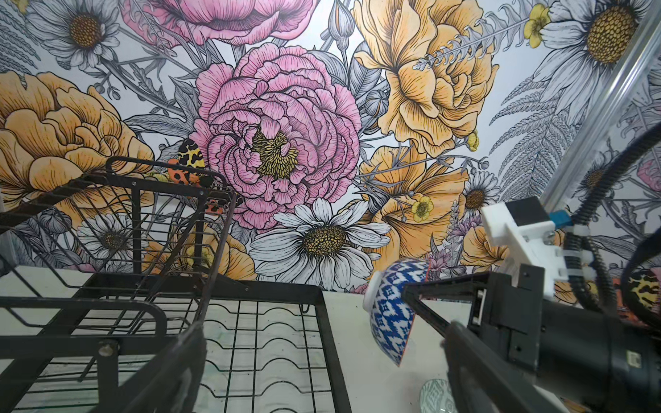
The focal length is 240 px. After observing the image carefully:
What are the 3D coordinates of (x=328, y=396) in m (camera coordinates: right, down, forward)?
(-0.004, 0.283, 0.395)

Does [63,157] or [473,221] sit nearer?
[63,157]

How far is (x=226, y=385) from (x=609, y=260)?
31.92 inches

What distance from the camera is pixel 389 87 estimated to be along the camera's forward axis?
490 mm

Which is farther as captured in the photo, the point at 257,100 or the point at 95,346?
the point at 257,100

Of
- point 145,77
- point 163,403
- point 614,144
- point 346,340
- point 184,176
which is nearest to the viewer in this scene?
point 163,403

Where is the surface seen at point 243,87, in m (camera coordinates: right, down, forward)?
(-0.159, -0.204, 0.441)

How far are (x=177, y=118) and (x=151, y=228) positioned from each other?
228 millimetres

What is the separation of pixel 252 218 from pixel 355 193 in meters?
0.24

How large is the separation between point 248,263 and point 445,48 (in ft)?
1.99

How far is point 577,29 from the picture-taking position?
1.674 ft

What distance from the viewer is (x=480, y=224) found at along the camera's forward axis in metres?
0.68

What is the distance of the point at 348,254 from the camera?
2.061 ft

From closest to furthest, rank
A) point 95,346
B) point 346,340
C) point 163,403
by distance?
point 163,403, point 95,346, point 346,340

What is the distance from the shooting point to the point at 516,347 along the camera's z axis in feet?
0.50

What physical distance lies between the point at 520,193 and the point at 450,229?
0.671ft

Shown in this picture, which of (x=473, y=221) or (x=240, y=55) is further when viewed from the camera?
(x=473, y=221)

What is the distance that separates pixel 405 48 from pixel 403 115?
11.7 centimetres

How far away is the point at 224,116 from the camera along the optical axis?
1.485 ft

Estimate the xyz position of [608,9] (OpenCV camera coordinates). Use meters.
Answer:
(0.576, -0.382, 0.504)

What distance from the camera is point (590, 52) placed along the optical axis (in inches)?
20.99

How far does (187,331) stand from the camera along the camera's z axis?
3.36 inches

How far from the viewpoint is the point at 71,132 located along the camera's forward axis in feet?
1.37
